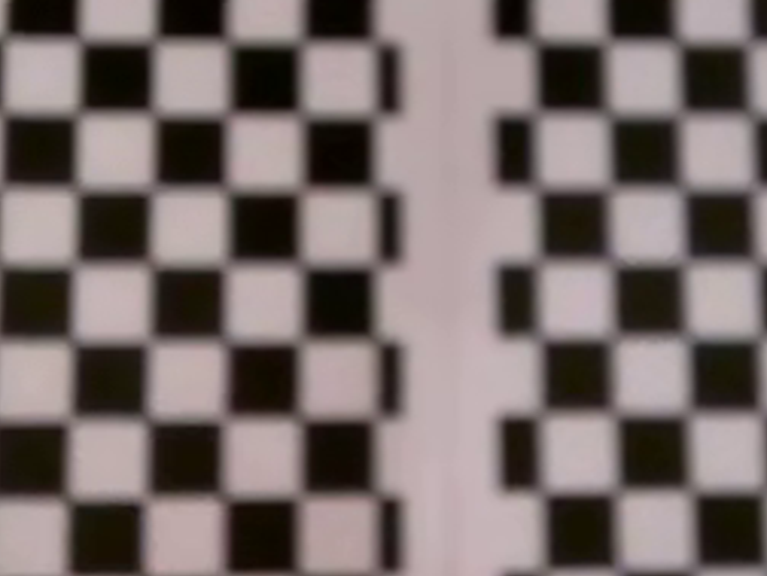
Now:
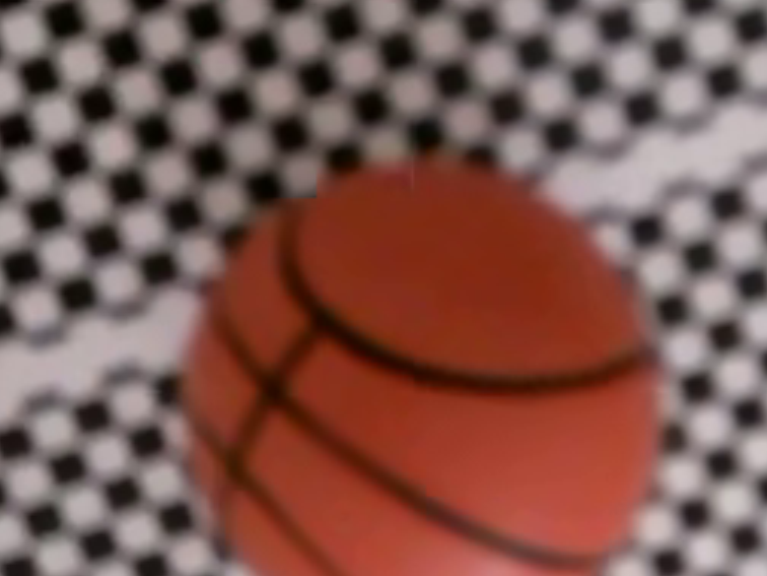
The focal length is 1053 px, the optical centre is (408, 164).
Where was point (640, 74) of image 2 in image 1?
out of view
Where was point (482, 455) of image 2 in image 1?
out of view
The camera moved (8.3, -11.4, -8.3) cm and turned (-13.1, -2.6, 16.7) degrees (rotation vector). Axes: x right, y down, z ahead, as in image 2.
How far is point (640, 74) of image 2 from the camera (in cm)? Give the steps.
Match in image 1: out of view, so can't triangulate
Depth by eye: about 16.5 cm
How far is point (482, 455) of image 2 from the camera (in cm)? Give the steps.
Match in image 1: out of view, so can't triangulate
Depth by eye: about 10.8 cm
